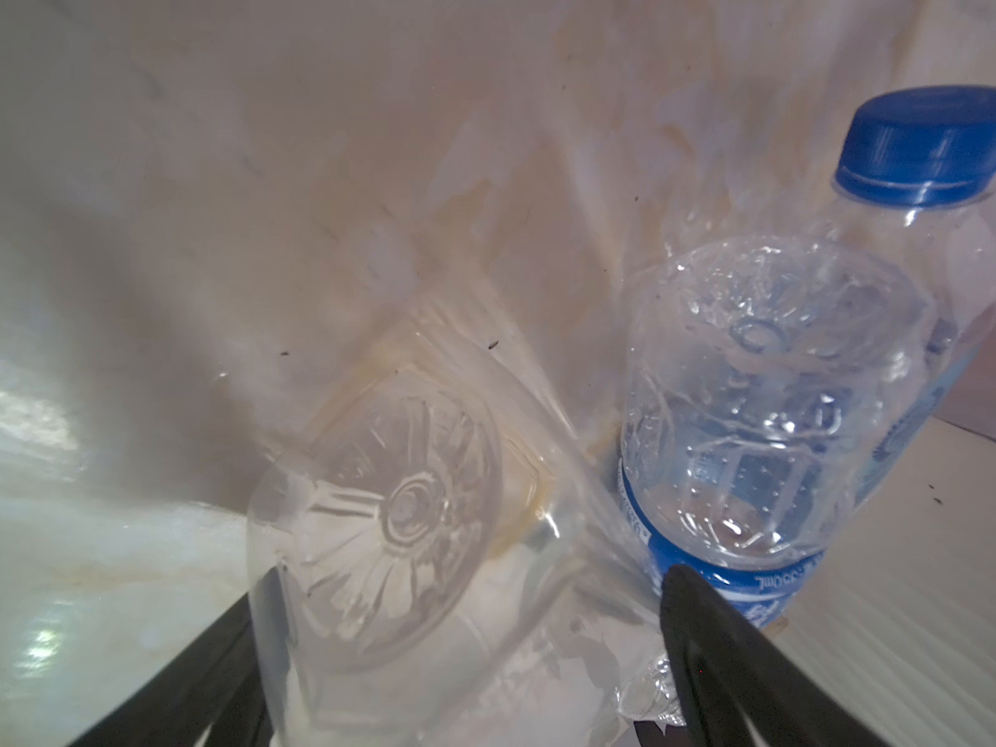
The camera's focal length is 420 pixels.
- If this photo were rotated 360 degrees, which side would the blue-capped bottle at [803, 340] be on, left or right?
- right
- Measured horizontally, which side edge of the photo is a shorter distance from the blue-capped bottle at [803, 340]: left or right?
- right
